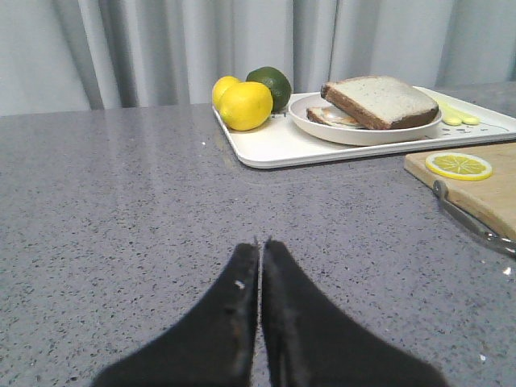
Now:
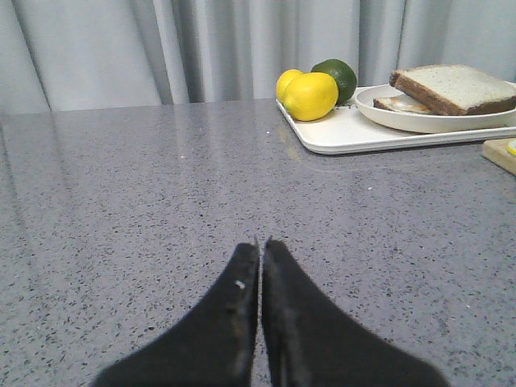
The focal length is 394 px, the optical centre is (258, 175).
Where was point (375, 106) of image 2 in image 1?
[308, 116]
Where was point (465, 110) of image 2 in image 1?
[389, 124]
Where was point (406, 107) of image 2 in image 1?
[336, 119]
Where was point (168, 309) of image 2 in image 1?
[92, 355]
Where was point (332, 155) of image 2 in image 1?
[266, 169]
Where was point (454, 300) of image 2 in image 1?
[376, 321]
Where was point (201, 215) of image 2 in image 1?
[130, 243]
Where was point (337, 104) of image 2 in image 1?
[272, 112]
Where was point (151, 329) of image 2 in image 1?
[74, 379]
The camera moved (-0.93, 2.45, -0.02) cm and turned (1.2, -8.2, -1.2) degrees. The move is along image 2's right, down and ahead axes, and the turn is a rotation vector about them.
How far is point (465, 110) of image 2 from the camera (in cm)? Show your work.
In image 1: (389, 124)
Lens distortion: small
Without the rotation = (389, 124) rotated by (-1.2, 8.2, 1.2) degrees = (456, 133)
Shift in y = 133 − 110 = 23 px
Pixels from centre = 133 − 175 = -42 px
Depth = (focal length × move down − pixels from centre × move ahead) ÷ shift = (394 × 2.45 − (-42) × (-0.02)) ÷ 23 = (965.3 − 0.84) ÷ 23 = 964.46 ÷ 23 = 41.9 cm
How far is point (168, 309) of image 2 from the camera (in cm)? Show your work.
In image 1: (92, 355)
Lens distortion: small
Without the rotation = (92, 355) rotated by (-1.2, 8.2, 1.2) degrees = (150, 353)
Shift in y = 353 − 309 = 44 px
Pixels from centre = 353 − 175 = 178 px
Depth = (focal length × move down − pixels from centre × move ahead) ÷ shift = (394 × 2.45 − 178 × (-0.02)) ÷ 44 = (965.3 − (-3.56)) ÷ 44 = 968.86 ÷ 44 = 22.0 cm
